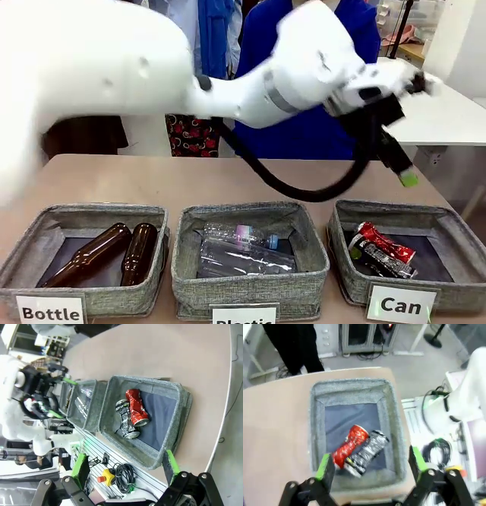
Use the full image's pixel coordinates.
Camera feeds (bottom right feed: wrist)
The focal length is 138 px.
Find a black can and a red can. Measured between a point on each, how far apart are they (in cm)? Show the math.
Black can: pixel (369, 448), depth ≈ 33.9 cm
Red can: pixel (350, 445), depth ≈ 32.4 cm
Difference in the image plane ≈ 4.7 cm
Depth difference = 33.9 − 32.4 = 1.5 cm
Straight-line distance = √(difference in the image plane² + depth difference²) = √(4.7² + 1.5²) = 4.9 cm
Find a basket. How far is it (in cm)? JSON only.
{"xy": [352, 386], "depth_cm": 37.0}
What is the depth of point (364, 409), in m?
0.413
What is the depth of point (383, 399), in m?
0.422
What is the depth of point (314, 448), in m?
0.315
